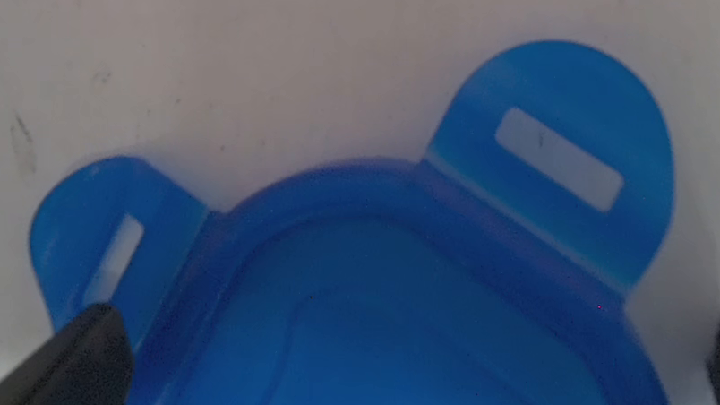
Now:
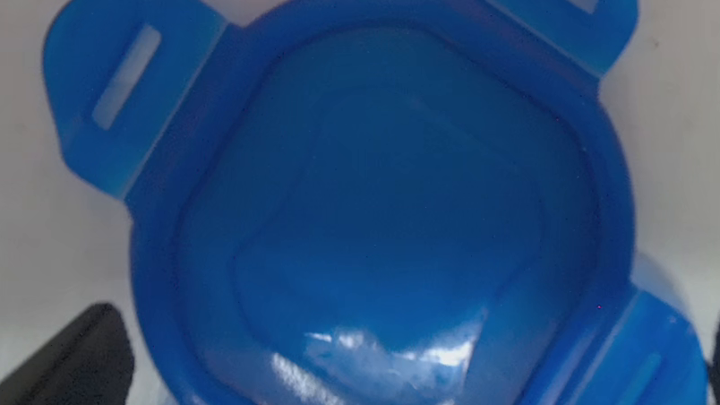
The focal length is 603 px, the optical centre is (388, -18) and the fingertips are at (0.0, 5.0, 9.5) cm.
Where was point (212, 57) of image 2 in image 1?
[196, 245]
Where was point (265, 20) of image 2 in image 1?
[243, 208]
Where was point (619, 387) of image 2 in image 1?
out of view
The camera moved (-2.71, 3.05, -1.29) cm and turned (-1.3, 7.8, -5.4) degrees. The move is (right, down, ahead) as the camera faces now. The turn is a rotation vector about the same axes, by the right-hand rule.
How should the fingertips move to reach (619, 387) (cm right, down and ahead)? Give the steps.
Same point in image 1: out of view, so can't triangulate
Depth ≈ 10.7 cm
Right of the camera ≈ 4.0 cm
Down from the camera ≈ 6.7 cm
Offset = (right, down, depth) - fingertips = (4.0, 6.7, 10.7) - (0.0, 5.0, 9.5) = (4.0, 1.7, 1.2) cm
Between the fingers? no
